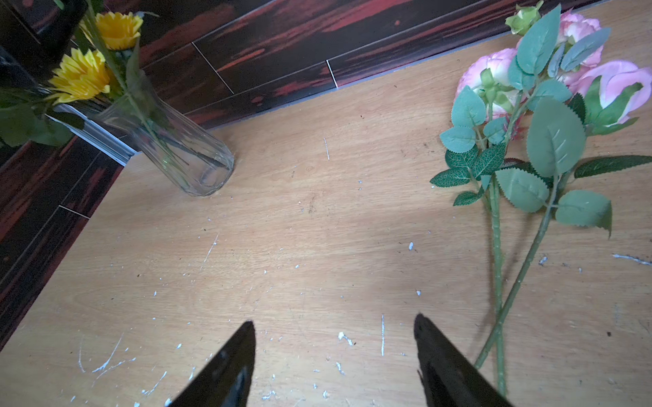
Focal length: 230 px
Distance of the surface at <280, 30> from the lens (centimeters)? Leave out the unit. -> 40.6
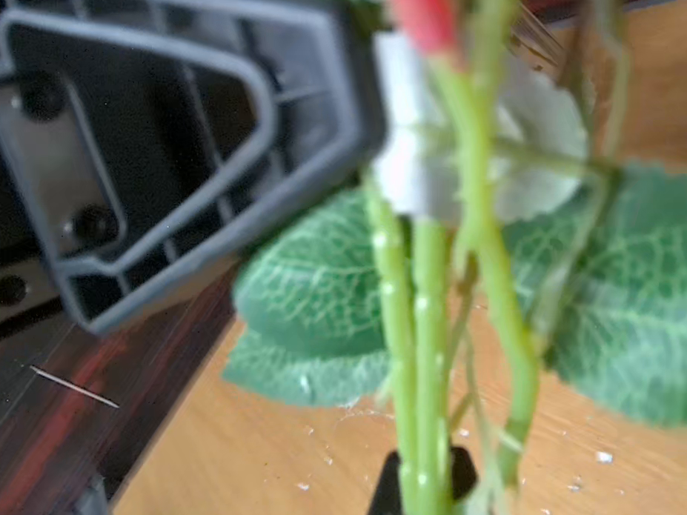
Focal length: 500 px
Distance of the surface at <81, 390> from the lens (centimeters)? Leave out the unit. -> 73.5
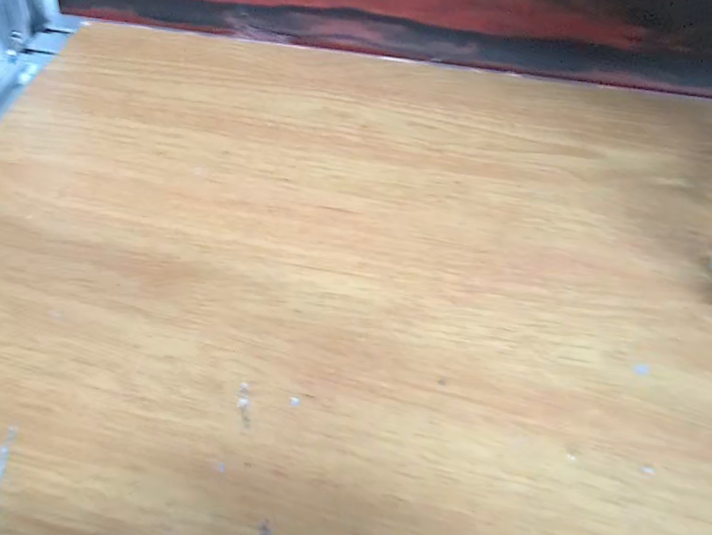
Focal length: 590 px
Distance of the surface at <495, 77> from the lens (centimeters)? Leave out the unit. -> 39.5
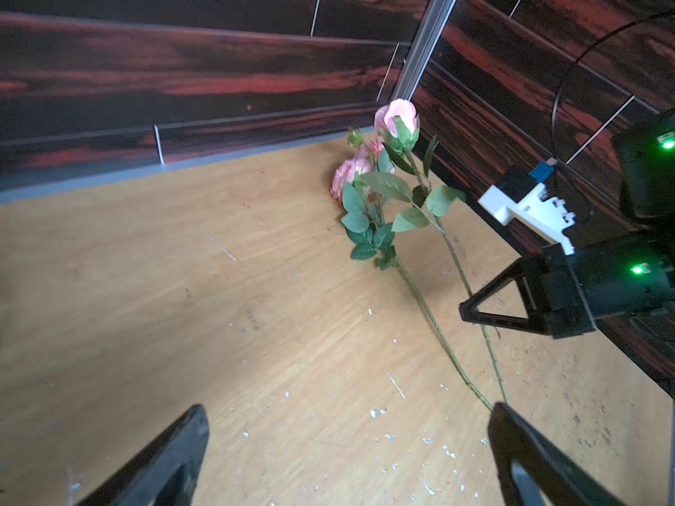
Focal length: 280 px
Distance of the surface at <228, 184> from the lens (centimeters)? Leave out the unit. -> 41.8
